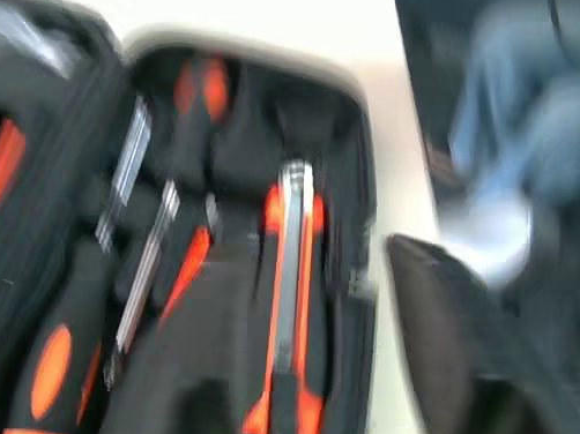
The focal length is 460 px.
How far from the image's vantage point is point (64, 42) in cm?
25.6

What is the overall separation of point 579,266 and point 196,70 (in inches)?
14.79

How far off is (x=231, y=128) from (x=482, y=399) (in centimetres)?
20.0

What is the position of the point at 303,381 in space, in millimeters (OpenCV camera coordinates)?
(5, 65, 177)

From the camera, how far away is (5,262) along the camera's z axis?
0.569 feet

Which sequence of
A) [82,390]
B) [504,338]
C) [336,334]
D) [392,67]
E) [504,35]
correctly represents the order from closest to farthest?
[504,338], [82,390], [336,334], [392,67], [504,35]

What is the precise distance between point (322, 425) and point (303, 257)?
72 millimetres

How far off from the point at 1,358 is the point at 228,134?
0.145 m

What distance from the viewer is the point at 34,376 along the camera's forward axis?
0.510 ft

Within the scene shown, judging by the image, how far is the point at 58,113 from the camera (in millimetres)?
224

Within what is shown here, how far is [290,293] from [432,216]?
4.69 inches

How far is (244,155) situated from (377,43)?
189 millimetres

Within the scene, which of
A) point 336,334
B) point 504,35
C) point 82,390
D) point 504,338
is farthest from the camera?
point 504,35

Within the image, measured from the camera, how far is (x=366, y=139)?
0.849 feet

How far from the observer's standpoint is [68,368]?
0.524ft

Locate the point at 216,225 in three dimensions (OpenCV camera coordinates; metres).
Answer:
(-0.035, 0.004, 0.215)

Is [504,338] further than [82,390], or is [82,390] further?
[82,390]

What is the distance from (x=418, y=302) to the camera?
0.084 meters

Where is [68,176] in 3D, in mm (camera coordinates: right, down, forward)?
(-99, -18, 201)

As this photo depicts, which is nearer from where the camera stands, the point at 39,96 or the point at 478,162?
the point at 39,96

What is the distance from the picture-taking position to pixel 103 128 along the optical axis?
0.224 meters

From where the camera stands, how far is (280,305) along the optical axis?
193mm

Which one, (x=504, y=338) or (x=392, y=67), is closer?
(x=504, y=338)
